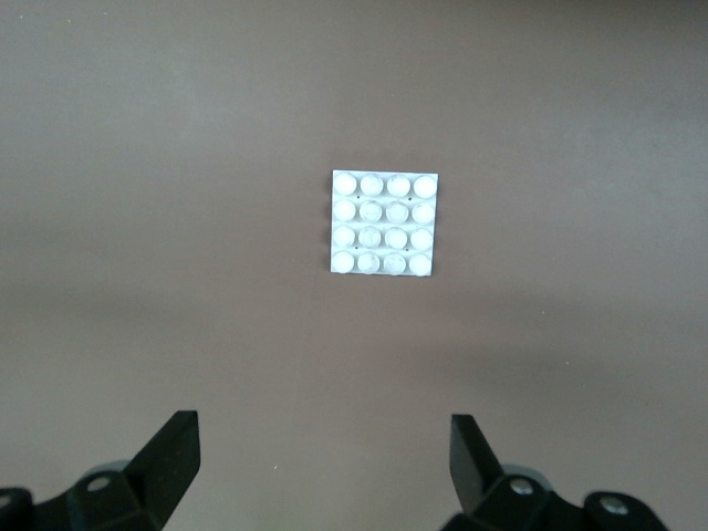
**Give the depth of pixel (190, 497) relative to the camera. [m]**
Roughly 0.621 m from the viewpoint.

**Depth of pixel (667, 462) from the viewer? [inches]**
I'd estimate 23.0 in.

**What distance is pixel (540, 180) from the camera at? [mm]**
It's roughly 525 mm from the lens.

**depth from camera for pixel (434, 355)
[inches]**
Approximately 22.5 in.

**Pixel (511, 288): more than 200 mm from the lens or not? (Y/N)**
Y.

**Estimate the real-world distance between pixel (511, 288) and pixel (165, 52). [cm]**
About 51.6 cm.

